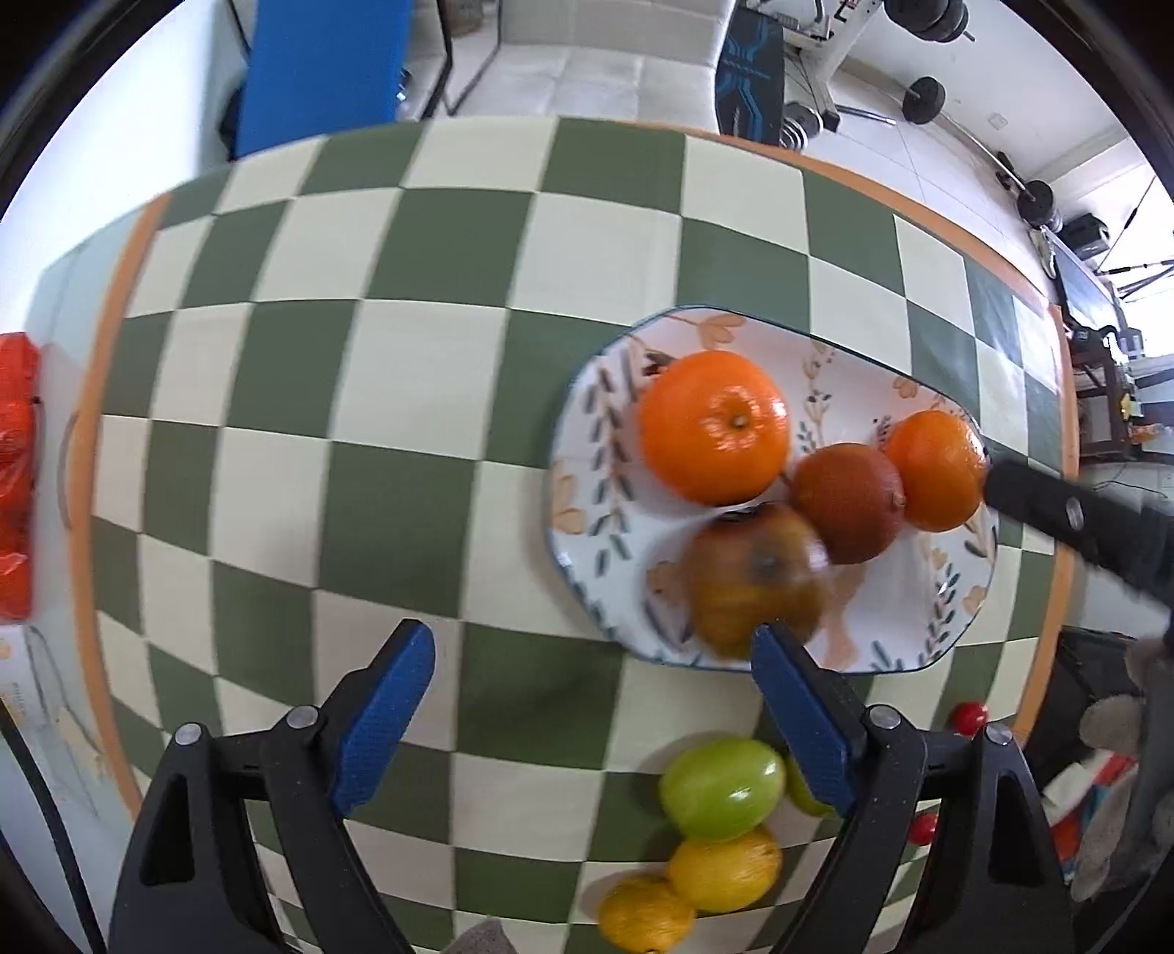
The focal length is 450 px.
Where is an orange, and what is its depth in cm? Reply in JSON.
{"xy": [715, 425], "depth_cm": 15.4}
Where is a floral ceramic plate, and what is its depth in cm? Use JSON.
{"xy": [621, 531], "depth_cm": 19.7}
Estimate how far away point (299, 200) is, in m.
0.190
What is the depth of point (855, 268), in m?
0.218
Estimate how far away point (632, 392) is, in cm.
19.3
